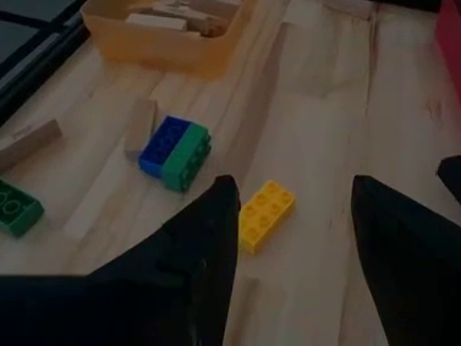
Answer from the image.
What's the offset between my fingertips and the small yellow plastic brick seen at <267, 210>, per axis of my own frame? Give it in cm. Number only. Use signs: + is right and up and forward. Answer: (-0.7, -13.6, 21.5)
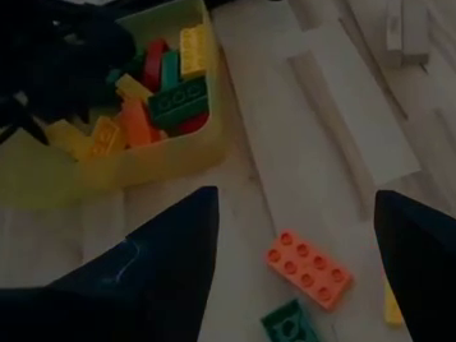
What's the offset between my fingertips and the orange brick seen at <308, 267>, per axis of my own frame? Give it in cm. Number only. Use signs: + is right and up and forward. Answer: (2.3, -14.7, 16.0)
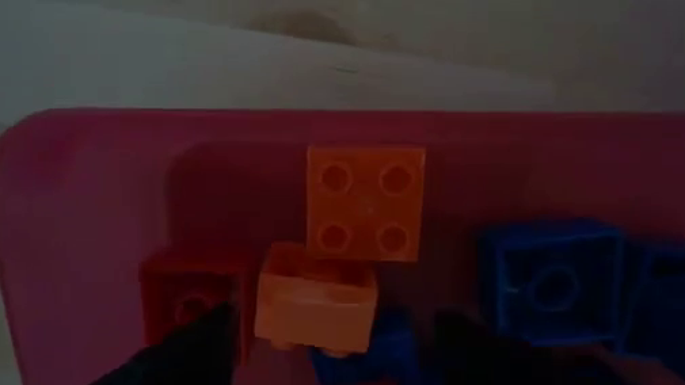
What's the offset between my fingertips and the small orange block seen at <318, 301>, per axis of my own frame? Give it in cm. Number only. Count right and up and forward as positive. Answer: (-0.5, 0.2, 0.7)
